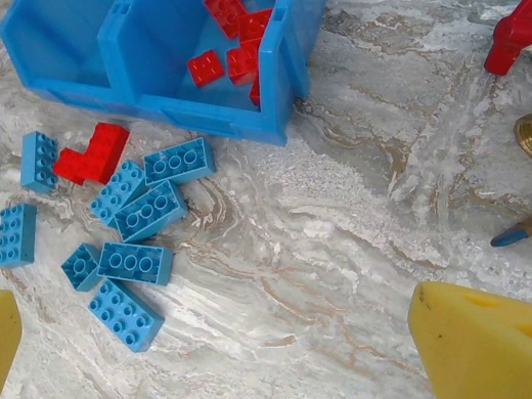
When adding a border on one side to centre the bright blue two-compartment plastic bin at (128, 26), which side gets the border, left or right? Left
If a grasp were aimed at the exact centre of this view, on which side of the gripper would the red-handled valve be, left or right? Right
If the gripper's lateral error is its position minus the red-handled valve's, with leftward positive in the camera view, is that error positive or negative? Positive
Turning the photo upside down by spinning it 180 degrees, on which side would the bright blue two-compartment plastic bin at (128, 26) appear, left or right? Right
